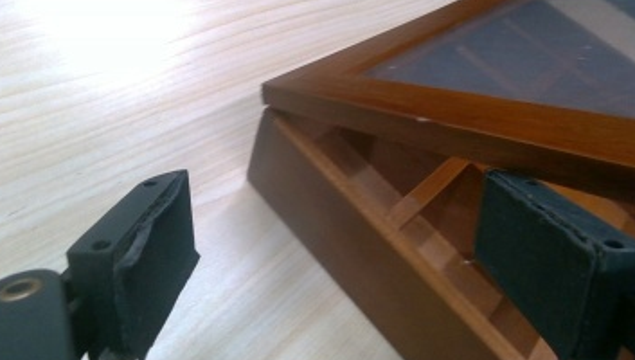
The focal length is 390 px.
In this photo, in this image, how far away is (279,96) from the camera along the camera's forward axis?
17.1 centimetres

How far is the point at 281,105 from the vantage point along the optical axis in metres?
0.172

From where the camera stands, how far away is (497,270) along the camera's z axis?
90 millimetres

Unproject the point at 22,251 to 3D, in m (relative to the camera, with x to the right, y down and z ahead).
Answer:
(-0.117, 0.028, 0.148)

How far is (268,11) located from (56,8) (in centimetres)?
13.6

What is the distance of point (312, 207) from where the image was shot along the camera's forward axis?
172mm

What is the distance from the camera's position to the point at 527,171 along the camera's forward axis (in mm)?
94

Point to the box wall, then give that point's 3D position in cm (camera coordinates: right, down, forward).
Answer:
(339, 222), at (0.9, 1.7, 16.4)

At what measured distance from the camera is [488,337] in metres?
0.123

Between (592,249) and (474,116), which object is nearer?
(592,249)

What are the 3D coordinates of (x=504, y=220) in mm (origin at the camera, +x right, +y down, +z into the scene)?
(41, 9, 88)

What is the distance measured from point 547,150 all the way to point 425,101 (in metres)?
0.045

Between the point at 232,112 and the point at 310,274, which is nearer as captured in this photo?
the point at 310,274

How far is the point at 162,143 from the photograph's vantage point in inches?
7.61

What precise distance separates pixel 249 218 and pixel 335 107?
0.244ft

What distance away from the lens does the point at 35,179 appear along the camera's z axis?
16.4 centimetres

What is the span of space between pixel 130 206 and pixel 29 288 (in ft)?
0.076
